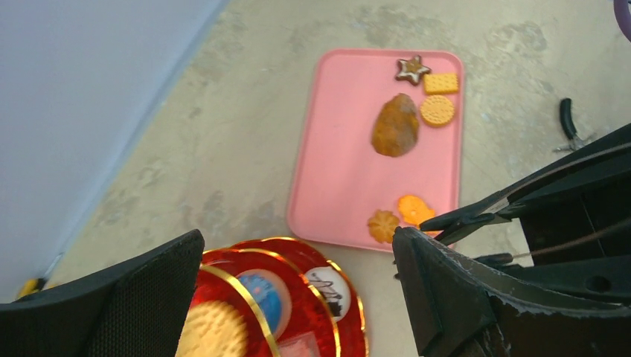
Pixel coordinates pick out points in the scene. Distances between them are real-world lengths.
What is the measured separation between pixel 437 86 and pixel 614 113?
22.9 centimetres

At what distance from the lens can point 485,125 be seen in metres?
0.45

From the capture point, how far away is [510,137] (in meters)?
0.43

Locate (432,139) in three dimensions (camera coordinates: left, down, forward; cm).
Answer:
(-15.8, -5.9, 44.9)

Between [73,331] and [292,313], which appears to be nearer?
[73,331]

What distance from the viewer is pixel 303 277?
29.0 cm

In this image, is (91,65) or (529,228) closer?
(529,228)

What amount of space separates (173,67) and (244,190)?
283mm

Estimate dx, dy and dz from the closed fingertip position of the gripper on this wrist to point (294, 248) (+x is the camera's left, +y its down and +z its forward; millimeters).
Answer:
(25, 60, 260)

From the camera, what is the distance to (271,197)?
1.531 ft

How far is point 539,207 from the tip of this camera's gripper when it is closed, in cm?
14.1

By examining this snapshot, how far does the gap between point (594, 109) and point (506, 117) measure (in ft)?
0.36

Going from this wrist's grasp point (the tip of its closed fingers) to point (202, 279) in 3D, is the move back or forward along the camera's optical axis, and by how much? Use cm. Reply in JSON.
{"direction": "forward", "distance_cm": 5.5}

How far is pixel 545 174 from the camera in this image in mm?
177

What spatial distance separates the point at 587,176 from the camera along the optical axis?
163 mm

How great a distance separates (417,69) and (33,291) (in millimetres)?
671

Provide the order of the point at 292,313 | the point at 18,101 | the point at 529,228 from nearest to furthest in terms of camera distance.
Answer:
the point at 529,228 → the point at 292,313 → the point at 18,101

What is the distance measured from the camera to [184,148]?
1.696 ft

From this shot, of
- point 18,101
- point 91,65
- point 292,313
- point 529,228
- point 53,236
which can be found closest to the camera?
point 529,228

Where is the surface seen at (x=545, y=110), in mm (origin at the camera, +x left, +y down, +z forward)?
(-312, -98, 437)

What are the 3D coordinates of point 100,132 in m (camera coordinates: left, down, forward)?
(0.353, -0.079, 0.507)

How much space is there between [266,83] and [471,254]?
0.40 meters

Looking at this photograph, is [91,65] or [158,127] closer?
[91,65]

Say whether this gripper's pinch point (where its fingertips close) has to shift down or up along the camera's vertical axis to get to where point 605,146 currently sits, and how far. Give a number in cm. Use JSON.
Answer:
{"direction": "up", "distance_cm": 4.2}

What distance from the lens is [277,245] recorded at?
0.41 metres

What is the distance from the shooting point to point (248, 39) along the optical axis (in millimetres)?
563

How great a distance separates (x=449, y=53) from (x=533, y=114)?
0.15 m
